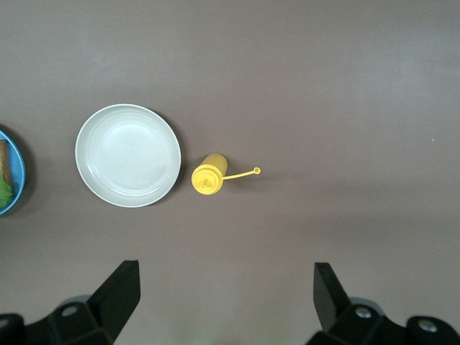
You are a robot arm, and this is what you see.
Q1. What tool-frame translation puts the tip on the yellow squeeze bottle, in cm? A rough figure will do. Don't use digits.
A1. five centimetres to the left, then zero centimetres up, then twenty-eight centimetres forward

